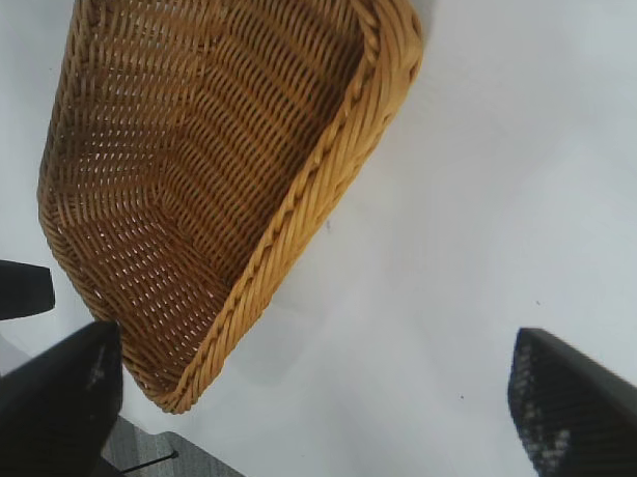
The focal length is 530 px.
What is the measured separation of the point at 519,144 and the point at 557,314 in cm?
8.1

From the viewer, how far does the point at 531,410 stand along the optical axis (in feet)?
0.37

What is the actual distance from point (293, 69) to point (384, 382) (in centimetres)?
18.9

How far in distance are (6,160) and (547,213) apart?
0.53 m

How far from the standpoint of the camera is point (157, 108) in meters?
0.34

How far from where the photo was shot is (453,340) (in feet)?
0.93

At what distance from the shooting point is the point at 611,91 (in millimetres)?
217

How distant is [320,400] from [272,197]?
13.7 centimetres

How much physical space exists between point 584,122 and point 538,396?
0.512 feet

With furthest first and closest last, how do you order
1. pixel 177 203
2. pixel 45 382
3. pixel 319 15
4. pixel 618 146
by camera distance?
pixel 177 203 → pixel 319 15 → pixel 618 146 → pixel 45 382

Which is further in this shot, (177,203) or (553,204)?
(177,203)

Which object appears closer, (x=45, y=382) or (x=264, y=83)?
(x=45, y=382)

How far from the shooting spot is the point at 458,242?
10.60 inches

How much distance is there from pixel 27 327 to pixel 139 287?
1.157 feet

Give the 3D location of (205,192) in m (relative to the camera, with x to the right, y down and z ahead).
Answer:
(-0.078, -0.032, 0.368)

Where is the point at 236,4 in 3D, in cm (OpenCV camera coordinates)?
(-4.9, -14.0, 31.5)

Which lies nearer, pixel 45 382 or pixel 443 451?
pixel 45 382

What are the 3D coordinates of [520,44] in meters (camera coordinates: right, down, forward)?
(0.089, -0.086, 0.233)

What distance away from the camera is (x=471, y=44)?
0.25 m

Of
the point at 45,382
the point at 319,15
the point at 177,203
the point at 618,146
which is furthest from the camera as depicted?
the point at 177,203

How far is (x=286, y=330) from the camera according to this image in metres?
0.36

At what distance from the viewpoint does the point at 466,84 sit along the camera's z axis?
25.1 centimetres

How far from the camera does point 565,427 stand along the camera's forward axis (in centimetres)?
10.0
